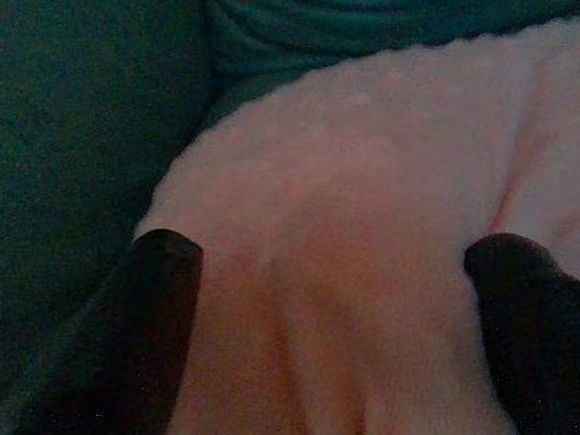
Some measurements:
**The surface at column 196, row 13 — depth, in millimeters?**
Approx. 388mm

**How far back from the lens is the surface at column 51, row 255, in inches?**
Approx. 8.0in

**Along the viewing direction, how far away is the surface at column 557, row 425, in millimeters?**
Approx. 62mm

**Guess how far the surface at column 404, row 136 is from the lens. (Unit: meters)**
Approx. 0.123m

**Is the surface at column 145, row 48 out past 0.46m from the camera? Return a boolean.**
False

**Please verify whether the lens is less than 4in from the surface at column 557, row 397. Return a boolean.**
True

